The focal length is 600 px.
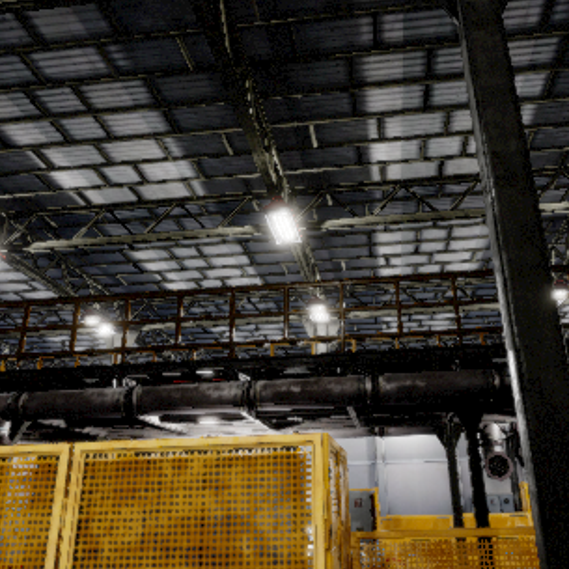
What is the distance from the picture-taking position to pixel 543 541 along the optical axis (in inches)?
187

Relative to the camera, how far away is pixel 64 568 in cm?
460

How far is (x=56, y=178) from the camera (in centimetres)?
1457

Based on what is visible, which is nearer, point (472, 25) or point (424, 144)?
point (472, 25)

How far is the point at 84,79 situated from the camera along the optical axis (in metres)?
11.1

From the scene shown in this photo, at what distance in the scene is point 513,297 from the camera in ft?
17.5

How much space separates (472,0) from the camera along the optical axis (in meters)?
6.53

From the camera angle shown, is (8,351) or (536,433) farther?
(8,351)

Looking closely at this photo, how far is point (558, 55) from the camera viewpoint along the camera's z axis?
10326mm

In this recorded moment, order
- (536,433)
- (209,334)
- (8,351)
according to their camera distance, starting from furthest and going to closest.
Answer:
(8,351) → (209,334) → (536,433)

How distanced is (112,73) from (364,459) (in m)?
28.2

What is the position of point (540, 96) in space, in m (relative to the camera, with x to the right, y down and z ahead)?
(5.13, -3.79, 11.46)

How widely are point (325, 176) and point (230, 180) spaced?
2.34 meters

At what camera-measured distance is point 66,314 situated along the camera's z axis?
24584 mm

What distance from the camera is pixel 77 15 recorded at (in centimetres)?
968

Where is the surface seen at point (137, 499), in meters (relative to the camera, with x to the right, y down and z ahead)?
(-1.10, 1.61, 4.70)

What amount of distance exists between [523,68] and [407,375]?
614 cm

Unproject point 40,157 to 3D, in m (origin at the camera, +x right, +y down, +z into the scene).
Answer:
(-5.45, -2.89, 13.58)

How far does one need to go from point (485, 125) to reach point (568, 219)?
12.1 metres

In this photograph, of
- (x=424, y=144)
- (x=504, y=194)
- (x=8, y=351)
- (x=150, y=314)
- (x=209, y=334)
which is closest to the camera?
(x=504, y=194)

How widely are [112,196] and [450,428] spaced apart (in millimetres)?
9932

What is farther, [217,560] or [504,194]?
[504,194]

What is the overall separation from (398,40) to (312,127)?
2.88 meters
